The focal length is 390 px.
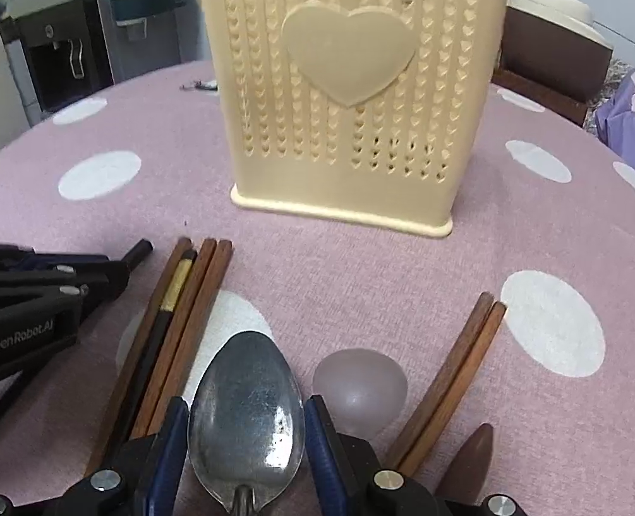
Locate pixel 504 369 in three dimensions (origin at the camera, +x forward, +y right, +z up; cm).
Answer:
(15.5, 8.6, -4.6)

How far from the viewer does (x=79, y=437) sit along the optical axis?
0.118 m

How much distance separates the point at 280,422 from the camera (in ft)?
0.357

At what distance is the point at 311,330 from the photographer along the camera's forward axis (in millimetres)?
164

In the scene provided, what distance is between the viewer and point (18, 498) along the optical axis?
0.306ft

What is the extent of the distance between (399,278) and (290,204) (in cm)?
7.5

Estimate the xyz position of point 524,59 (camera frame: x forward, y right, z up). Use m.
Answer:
(0.553, 0.379, 0.356)

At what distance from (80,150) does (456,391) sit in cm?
34.1

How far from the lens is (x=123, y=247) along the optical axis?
0.198 metres

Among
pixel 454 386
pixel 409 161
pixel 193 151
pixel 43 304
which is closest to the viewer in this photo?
pixel 43 304

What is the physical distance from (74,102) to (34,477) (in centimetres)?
100.6

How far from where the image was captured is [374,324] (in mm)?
169

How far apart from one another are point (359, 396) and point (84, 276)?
0.382 ft

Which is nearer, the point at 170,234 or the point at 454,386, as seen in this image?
the point at 454,386

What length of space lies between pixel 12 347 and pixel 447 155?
0.194 m

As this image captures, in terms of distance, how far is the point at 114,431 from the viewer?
4.66 inches

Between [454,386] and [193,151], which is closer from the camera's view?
[454,386]

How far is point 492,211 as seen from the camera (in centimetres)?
24.1

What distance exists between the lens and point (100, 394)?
133mm

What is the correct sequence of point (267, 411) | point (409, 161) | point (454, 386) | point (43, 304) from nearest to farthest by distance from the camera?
point (43, 304)
point (267, 411)
point (454, 386)
point (409, 161)

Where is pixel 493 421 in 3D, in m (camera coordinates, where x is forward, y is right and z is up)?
(0.137, 0.074, -0.062)

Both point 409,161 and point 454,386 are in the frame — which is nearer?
point 454,386

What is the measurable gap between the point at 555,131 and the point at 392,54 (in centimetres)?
35.3
